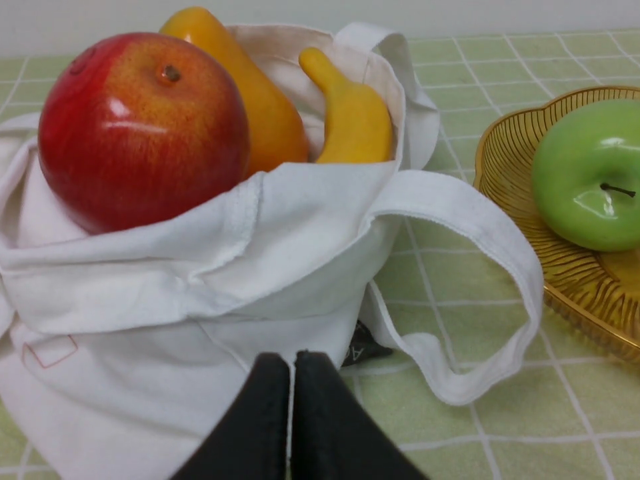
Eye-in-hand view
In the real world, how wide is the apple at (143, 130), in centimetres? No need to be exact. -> The physical width of the apple at (143, 130) comes out to 7 centimetres.
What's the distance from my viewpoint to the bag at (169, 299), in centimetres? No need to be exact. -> From the viewpoint of this photo, the bag at (169, 299) is 21 centimetres away.
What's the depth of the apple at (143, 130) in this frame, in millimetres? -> The estimated depth of the apple at (143, 130) from the camera is 199 millimetres.
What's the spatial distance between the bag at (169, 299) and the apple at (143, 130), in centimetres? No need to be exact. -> Between the bag at (169, 299) and the apple at (143, 130), the distance is 6 centimetres.
